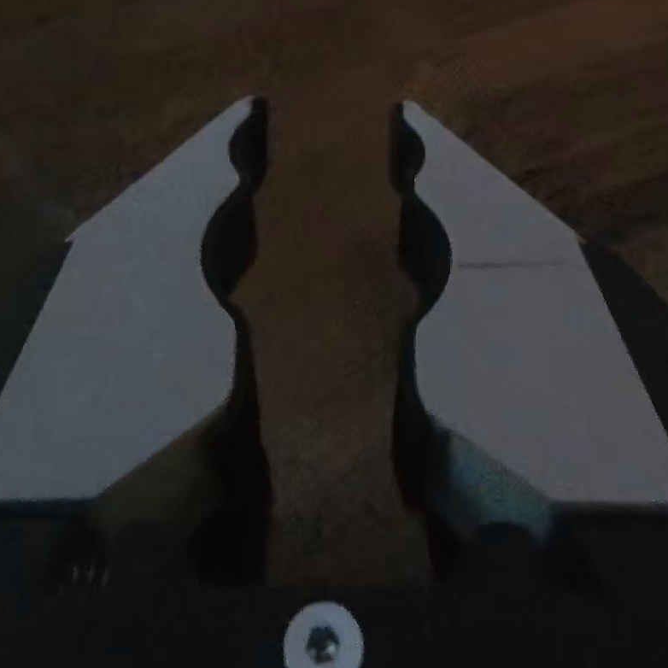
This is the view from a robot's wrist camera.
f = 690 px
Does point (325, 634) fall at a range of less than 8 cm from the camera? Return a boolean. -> True
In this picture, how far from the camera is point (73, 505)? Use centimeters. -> 6.9
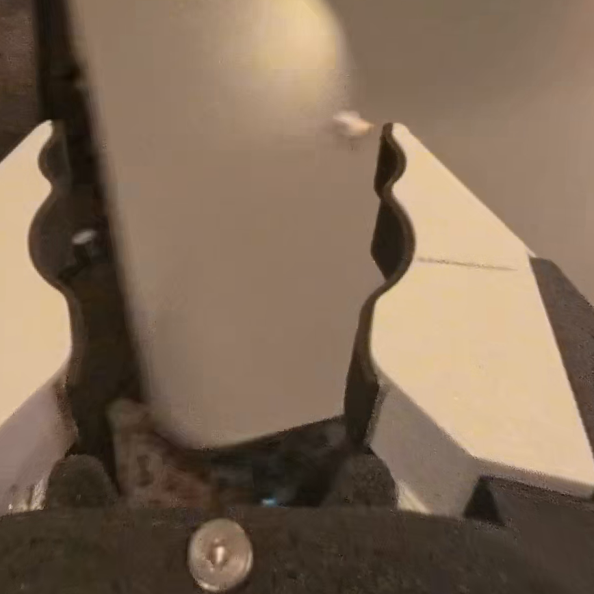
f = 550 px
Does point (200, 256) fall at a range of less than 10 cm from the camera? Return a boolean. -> False
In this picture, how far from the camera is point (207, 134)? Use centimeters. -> 26.0
